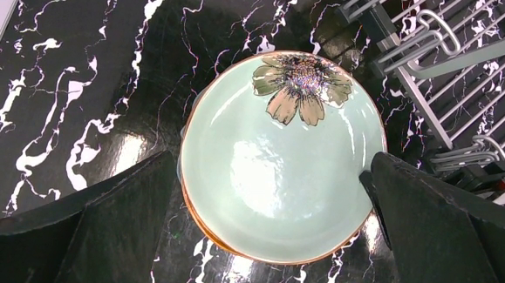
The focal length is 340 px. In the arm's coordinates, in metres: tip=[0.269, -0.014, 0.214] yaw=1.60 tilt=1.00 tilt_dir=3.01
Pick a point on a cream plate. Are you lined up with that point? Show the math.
Cream plate: at (283, 132)
Spot straight below the gripper: (230, 156)
Error right in the picture ≈ 0.052 m
Error up in the picture ≈ 0.024 m
Picture right, in the arm's axes = (cos(yaw), sin(yaw)) = (cos(1.60), sin(1.60)) = (-0.029, 1.000)
Picture up, in the arm's axes = (-sin(yaw), cos(yaw)) = (-1.000, -0.029)
Move = error right × picture right + error up × picture up = 0.052 × (-0.029, 1.000) + 0.024 × (-1.000, -0.029) = (-0.026, 0.051) m
Target = tip + move = (0.269, -0.014) + (-0.026, 0.051) = (0.243, 0.037) m
Distance to move = √((-0.026)² + 0.051²) = 0.057 m
Lined up (within 0.02 m)? 0.057 ≥ 0.02, so no
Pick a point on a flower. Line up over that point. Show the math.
Flower: at (307, 82)
Spot straight below the gripper: (230, 156)
Error right in the picture ≈ 0.072 m
Error up in the picture ≈ 0.074 m
Picture right, in the arm's axes = (cos(yaw), sin(yaw)) = (cos(1.60), sin(1.60)) = (-0.029, 1.000)
Picture up, in the arm's axes = (-sin(yaw), cos(yaw)) = (-1.000, -0.029)
Move = error right × picture right + error up × picture up = 0.072 × (-0.029, 1.000) + 0.074 × (-1.000, -0.029) = (-0.076, 0.070) m
Target = tip + move = (0.269, -0.014) + (-0.076, 0.070) = (0.193, 0.056) m
Distance to move = √((-0.076)² + 0.070²) = 0.103 m
Lined up to begin with (within 0.02 m)? 0.103 ≥ 0.02, so no
